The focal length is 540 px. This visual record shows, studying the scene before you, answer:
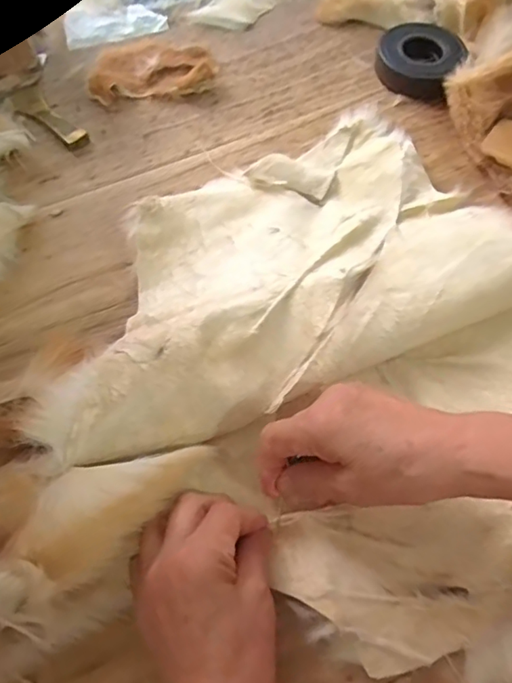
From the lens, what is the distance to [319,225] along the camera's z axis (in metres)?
0.448

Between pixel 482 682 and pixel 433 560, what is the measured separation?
0.069 metres

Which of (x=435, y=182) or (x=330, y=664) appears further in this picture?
(x=435, y=182)

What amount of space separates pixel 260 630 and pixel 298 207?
0.324 m

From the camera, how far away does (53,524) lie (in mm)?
283

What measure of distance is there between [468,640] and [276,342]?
21.7 centimetres

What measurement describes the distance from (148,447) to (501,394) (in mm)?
255

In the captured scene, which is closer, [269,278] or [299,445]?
[299,445]

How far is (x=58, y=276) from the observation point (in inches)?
17.18

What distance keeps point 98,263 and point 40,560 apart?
0.793 feet

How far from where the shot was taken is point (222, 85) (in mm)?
538

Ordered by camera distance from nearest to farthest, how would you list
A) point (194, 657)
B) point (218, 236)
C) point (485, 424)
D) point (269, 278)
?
point (194, 657) → point (485, 424) → point (269, 278) → point (218, 236)

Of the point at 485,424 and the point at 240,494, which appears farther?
the point at 240,494

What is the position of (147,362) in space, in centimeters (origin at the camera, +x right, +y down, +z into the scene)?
(-6.7, 1.3, 33.1)

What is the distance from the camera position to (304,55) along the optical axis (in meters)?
0.555

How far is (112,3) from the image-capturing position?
1.939ft

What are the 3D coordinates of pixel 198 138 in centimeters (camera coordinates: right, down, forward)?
(-5.4, -19.0, 50.5)

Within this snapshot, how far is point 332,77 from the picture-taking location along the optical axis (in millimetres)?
547

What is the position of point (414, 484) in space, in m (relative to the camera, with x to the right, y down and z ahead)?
(0.084, 0.075, 0.283)

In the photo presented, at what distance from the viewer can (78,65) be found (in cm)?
54.3

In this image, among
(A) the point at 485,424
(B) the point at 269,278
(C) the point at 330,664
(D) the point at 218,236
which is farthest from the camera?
(D) the point at 218,236

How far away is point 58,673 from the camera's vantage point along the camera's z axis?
31.3 centimetres

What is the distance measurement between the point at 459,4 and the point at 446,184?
0.211 metres
